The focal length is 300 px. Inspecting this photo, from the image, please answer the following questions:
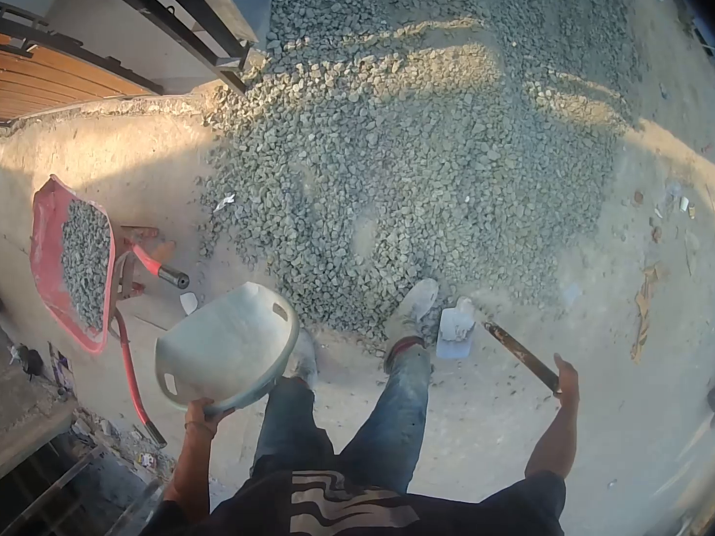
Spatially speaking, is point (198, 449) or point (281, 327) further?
point (281, 327)

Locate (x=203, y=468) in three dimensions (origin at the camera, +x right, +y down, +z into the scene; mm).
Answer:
(-262, 354, 386)

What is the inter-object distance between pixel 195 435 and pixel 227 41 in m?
1.035

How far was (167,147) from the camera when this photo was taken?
116.6 cm

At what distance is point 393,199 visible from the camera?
1.078 m

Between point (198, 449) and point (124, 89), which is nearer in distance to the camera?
point (198, 449)

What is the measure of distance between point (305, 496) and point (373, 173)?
3.263ft

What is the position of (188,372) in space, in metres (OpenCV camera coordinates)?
(-0.471, 0.295, 0.708)

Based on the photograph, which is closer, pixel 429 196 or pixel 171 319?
pixel 429 196

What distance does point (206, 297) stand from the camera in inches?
50.56

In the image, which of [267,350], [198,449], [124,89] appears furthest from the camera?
[124,89]

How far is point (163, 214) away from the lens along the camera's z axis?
1.230 m

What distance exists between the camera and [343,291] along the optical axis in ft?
3.724

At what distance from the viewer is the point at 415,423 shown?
551 mm

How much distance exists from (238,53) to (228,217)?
687mm

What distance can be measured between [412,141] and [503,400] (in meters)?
1.279

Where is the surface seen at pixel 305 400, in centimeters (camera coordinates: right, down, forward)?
(-13.6, 36.1, 75.1)

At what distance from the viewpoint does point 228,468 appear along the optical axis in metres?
1.526

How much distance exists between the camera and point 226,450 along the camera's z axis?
1440 mm

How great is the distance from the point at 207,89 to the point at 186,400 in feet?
4.159

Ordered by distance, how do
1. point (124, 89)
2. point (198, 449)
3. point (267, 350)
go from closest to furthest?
point (198, 449) → point (267, 350) → point (124, 89)

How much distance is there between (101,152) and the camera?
1.160m

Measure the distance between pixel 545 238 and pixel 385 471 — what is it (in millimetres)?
1066
